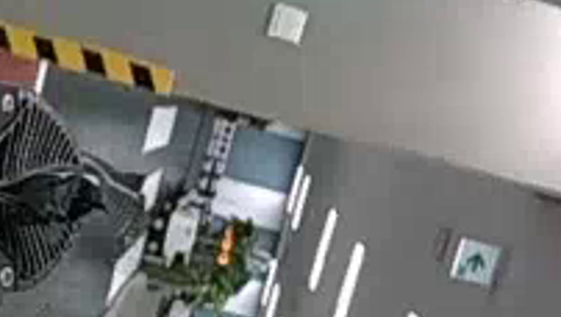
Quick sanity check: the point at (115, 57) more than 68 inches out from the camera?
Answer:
Yes.
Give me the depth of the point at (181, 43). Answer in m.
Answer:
Approx. 2.244 metres.
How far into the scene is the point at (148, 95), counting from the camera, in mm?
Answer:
Approx. 6242 millimetres.
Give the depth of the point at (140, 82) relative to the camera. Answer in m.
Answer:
Approx. 2.242 metres.
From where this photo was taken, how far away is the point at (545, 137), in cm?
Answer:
Approx. 230.7 centimetres.
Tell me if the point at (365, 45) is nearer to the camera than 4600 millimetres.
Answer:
Yes.
